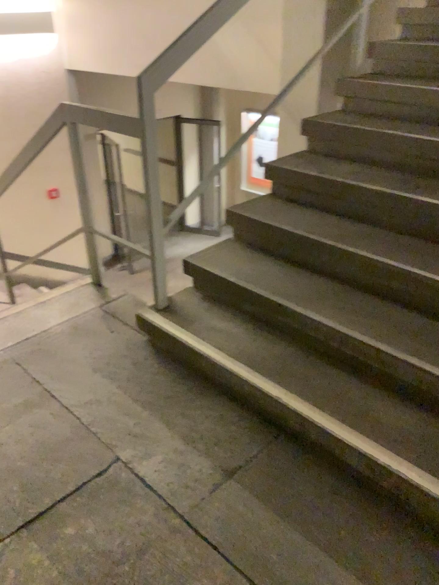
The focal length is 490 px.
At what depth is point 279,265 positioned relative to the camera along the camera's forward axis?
2.19m

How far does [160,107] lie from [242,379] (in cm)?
293

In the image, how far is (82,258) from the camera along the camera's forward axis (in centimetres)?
309

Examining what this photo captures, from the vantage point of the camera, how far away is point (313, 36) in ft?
11.8

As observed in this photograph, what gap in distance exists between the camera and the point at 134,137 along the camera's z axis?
206 centimetres

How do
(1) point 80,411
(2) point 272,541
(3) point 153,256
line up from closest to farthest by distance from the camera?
(2) point 272,541, (1) point 80,411, (3) point 153,256

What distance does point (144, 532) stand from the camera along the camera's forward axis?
141 cm

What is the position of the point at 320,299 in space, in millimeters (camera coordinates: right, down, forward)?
(398, 52, 1917)

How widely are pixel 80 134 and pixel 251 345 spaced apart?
1277 mm

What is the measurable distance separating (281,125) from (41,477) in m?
3.32

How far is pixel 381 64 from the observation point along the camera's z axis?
2.68 metres

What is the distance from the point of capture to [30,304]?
2.52 m

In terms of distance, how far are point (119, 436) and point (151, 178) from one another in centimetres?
96

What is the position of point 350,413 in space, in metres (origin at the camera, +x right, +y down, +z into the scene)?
(0.43, 0.42, 1.60)

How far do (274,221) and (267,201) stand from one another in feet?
1.06

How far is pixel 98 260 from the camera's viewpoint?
2527mm

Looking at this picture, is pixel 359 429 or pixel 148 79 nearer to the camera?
pixel 359 429

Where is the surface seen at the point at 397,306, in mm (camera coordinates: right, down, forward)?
(682, 76, 1861)

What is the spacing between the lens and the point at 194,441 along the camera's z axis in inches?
67.0

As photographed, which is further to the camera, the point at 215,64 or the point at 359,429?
the point at 215,64

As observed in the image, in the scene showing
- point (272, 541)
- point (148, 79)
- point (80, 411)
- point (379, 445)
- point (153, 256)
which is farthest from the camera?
point (153, 256)

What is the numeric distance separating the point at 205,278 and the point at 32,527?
1166 millimetres

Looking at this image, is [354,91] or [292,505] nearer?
[292,505]
